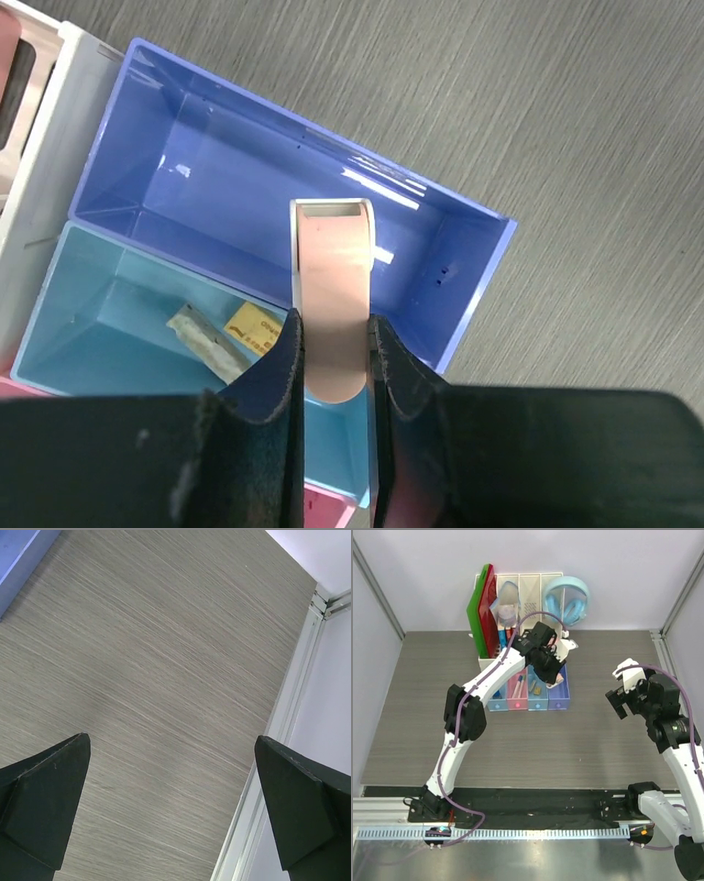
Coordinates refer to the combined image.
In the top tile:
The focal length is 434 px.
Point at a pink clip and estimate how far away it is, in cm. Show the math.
Pixel: (330, 286)
Edges: (332, 199), (335, 404)
Size in pixels = √((335 - 332)² + (404 - 199)²) = 205 px
Real size ≈ 6.8 cm
Depth = focal length · real size / size in pixels = 434 · 6.8 / 205 = 14.4 cm
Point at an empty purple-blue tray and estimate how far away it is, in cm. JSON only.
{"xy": [220, 166], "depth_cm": 23.7}
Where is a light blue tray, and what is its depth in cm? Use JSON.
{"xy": [100, 330], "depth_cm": 23.6}
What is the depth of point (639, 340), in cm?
28.6
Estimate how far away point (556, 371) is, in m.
0.285
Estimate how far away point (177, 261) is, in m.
0.178
